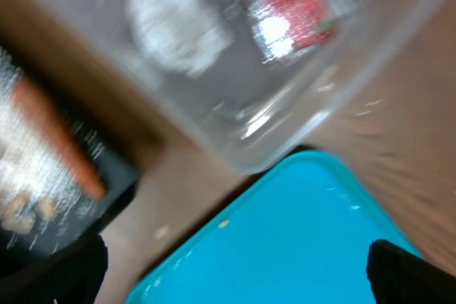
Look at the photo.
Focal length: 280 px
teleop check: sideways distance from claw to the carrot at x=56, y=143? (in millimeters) left: 166 millimeters
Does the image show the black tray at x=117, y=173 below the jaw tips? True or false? false
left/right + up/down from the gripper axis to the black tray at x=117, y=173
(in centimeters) left: 12.4 centimeters and down: 7.0 centimeters
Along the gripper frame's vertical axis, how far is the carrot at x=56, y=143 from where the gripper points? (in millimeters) down: 29 millimeters
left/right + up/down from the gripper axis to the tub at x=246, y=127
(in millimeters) right: 8 millimeters and down: 27 millimeters
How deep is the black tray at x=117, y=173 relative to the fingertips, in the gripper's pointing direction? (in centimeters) ~17.2 centimeters
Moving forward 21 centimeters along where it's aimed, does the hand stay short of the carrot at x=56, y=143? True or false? false
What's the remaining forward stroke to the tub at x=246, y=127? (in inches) ~7.6 inches
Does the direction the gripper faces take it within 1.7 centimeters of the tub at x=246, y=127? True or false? false
